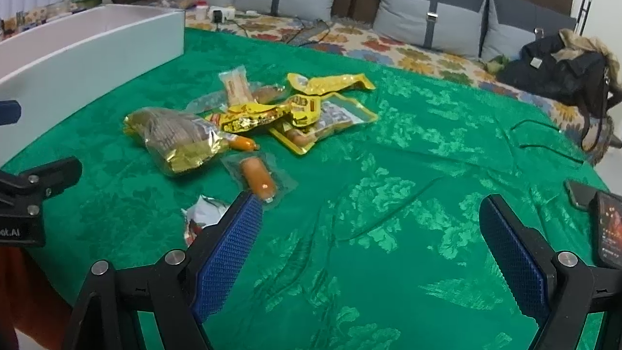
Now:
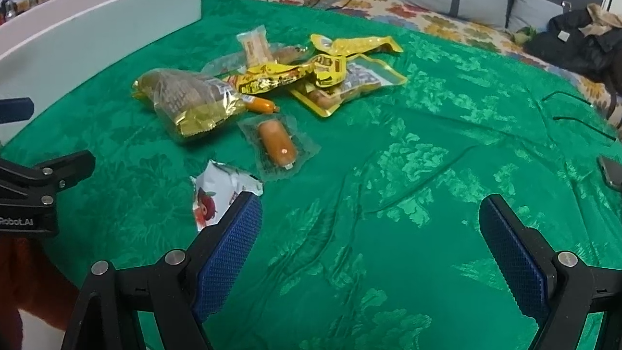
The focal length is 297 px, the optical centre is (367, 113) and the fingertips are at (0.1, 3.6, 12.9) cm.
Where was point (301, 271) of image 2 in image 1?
[282, 291]
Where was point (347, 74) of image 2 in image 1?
[321, 113]
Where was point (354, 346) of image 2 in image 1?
out of view
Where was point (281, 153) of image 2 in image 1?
[262, 188]
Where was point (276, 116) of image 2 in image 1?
[256, 153]
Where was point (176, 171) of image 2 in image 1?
[167, 203]
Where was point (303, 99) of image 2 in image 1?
[280, 138]
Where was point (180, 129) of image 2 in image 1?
[171, 166]
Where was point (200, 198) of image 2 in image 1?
[192, 228]
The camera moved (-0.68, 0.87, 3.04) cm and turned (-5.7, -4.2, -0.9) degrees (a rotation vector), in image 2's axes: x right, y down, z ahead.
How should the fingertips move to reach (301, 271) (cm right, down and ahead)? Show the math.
Match in image 1: (282, 291)
Lens distortion: too large to triangulate
Estimated depth: about 17.7 cm
Right of the camera: about -4.5 cm
Down from the camera: about 10.6 cm
Offset = (right, down, depth) - fingertips = (-4.5, 10.6, 17.7) - (0.1, 3.6, 12.9) = (-4.6, 7.0, 4.8) cm
Between the fingers? no
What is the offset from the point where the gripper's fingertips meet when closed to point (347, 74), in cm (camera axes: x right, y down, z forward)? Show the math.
Match in image 1: (321, 113)
Lens distortion: small
With the camera's turn undone = (321, 113) rotated by (5.7, 4.2, 0.9) degrees = (343, 83)
Shift in y = 83 - 74 = 9 px, too small to triangulate
Estimated depth: about 37.7 cm
Right of the camera = (x - centre x) * depth / focal length = (347 - 367) * 37.7 / 297 = -2.5 cm
Down from the camera = (y - centre y) * depth / focal length = (74 - 113) * 37.7 / 297 = -5.0 cm
Offset = (right, down, depth) - fingertips = (-2.5, -5.0, 37.7) - (0.1, 3.6, 12.9) = (-2.6, -8.6, 24.8) cm
Between the fingers? no
